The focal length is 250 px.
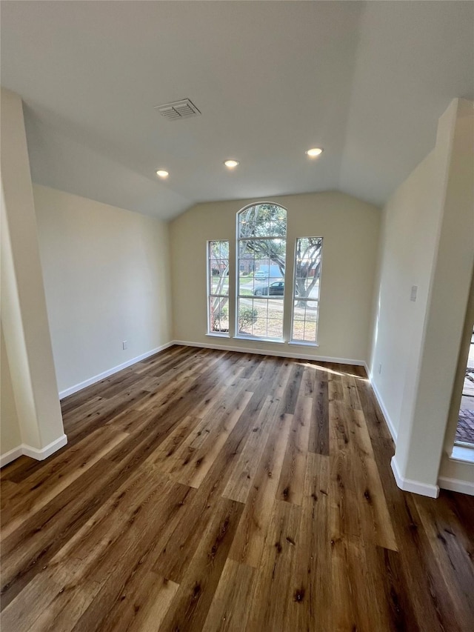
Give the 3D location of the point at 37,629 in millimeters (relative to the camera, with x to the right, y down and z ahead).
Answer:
(-830, 1302, 1049)

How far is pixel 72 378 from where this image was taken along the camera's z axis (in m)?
3.11

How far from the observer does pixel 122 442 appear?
2219 millimetres

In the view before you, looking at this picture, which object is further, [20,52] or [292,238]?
[292,238]

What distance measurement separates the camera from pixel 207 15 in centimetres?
119

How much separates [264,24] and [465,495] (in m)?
3.02

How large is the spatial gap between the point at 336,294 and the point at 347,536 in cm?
317

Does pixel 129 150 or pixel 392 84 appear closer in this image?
pixel 392 84

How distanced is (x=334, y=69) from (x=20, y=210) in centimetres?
220

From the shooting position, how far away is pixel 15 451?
2.02 metres

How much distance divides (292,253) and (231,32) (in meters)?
3.04

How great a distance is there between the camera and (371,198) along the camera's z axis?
341 cm

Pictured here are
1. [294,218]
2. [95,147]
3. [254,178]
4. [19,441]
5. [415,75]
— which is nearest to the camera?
[415,75]

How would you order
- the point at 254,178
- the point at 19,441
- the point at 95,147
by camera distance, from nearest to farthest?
the point at 19,441
the point at 95,147
the point at 254,178

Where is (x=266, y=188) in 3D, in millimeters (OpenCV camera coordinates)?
(421, -1834, 3633)

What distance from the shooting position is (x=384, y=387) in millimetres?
2748

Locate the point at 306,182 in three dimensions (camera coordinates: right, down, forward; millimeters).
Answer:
(943, -1795, 3398)

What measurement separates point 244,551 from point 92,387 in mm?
2713

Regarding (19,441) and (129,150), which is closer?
(19,441)

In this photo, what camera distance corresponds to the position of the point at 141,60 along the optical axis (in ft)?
4.74

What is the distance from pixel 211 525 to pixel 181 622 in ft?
1.41

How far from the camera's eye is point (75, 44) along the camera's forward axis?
135 centimetres

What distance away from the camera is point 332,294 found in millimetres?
4023
